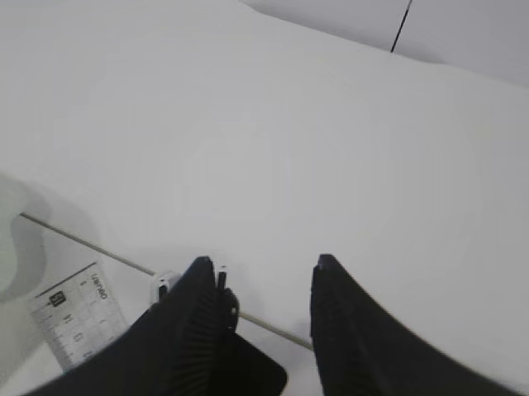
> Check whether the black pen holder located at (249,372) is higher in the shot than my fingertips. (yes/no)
No
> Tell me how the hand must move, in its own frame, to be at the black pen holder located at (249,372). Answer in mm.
6 mm left, 89 mm down, 39 mm forward
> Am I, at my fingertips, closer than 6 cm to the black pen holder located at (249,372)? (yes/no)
No
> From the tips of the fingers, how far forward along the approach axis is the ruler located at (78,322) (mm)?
About 31 mm
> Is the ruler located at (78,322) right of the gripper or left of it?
Left
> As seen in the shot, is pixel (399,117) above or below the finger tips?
Above
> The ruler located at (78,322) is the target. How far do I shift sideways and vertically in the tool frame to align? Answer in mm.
75 mm left, 49 mm down
